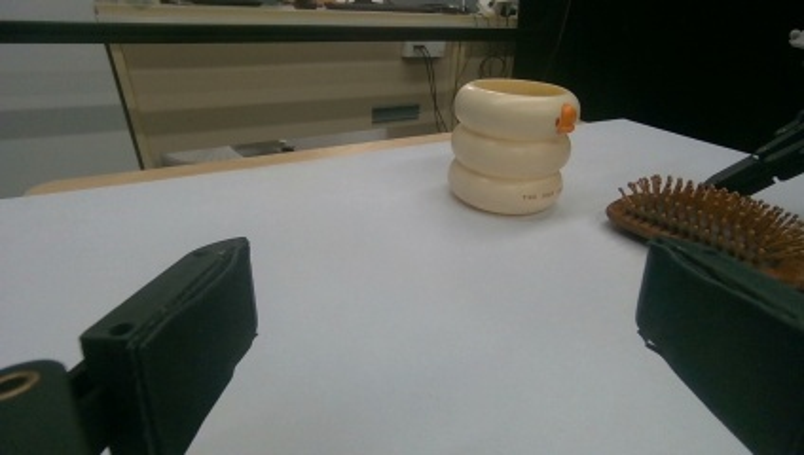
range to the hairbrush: 11.6 in
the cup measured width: 3.8 in
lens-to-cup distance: 12.7 in
